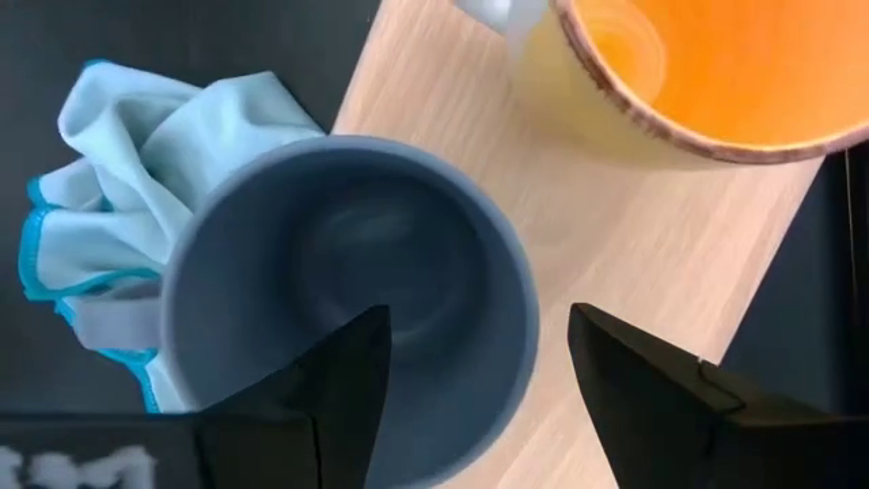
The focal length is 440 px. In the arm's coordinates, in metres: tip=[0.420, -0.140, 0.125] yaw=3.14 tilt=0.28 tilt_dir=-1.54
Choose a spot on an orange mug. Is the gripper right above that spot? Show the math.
Orange mug: at (728, 79)
Going straight down, the gripper lands at: (465, 283)
Gap right in the image ≈ 0.080 m
Gap up in the image ≈ 0.068 m
Image right, in the arm's axes = (cos(yaw), sin(yaw)) = (cos(3.14), sin(3.14)) = (-1.000, 0.002)
Image up, in the arm's axes = (-sin(yaw), cos(yaw)) = (-0.002, -1.000)
Move = gap right × image right + gap up × image up = 0.080 × (-1.000, 0.002) + 0.068 × (-0.002, -1.000) = (-0.080, -0.068) m
Target = tip + move = (0.420, -0.140) + (-0.080, -0.068) = (0.340, -0.208) m
Distance to move = √((-0.080)² + (-0.068)²) = 0.105 m
Lined up (within 0.02 m)? 0.105 ≥ 0.02, so no
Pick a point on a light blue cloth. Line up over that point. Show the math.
Light blue cloth: at (160, 135)
Going straight down, the gripper lands at: (465, 283)
Gap right in the image ≈ -0.135 m
Gap up in the image ≈ 0.060 m
Image right, in the arm's axes = (cos(yaw), sin(yaw)) = (cos(3.14), sin(3.14)) = (-1.000, 0.002)
Image up, in the arm's axes = (-sin(yaw), cos(yaw)) = (-0.002, -1.000)
Move = gap right × image right + gap up × image up = -0.135 × (-1.000, 0.002) + 0.060 × (-0.002, -1.000) = (0.135, -0.060) m
Target = tip + move = (0.420, -0.140) + (0.135, -0.060) = (0.555, -0.200) m
Distance to move = √(0.135² + (-0.060)²) = 0.148 m
Lined up before the move (within 0.02 m)? 0.148 ≥ 0.02, so no
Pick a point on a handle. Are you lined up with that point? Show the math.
Handle: at (116, 317)
Going straight down, the gripper lands at: (465, 283)
Gap right in the image ≈ -0.091 m
Gap up in the image ≈ 0.000 m
Image right, in the arm's axes = (cos(yaw), sin(yaw)) = (cos(3.14), sin(3.14)) = (-1.000, 0.002)
Image up, in the arm's axes = (-sin(yaw), cos(yaw)) = (-0.002, -1.000)
Move = gap right × image right + gap up × image up = -0.091 × (-1.000, 0.002) + 0.000 × (-0.002, -1.000) = (0.091, 0.000) m
Target = tip + move = (0.420, -0.140) + (0.091, 0.000) = (0.511, -0.140) m
Distance to move = √(0.091² + 0.000²) = 0.091 m
Lined up (within 0.02 m)? 0.091 ≥ 0.02, so no
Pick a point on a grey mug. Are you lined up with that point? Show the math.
Grey mug: at (348, 226)
Going straight down, the gripper lands at: (465, 283)
Gap right in the image ≈ -0.045 m
Gap up in the image ≈ 0.021 m
Image right, in the arm's axes = (cos(yaw), sin(yaw)) = (cos(3.14), sin(3.14)) = (-1.000, 0.002)
Image up, in the arm's axes = (-sin(yaw), cos(yaw)) = (-0.002, -1.000)
Move = gap right × image right + gap up × image up = -0.045 × (-1.000, 0.002) + 0.021 × (-0.002, -1.000) = (0.045, -0.021) m
Target = tip + move = (0.420, -0.140) + (0.045, -0.021) = (0.465, -0.161) m
Distance to move = √(0.045² + (-0.021)²) = 0.050 m
Lined up (within 0.02 m)? 0.050 ≥ 0.02, so no
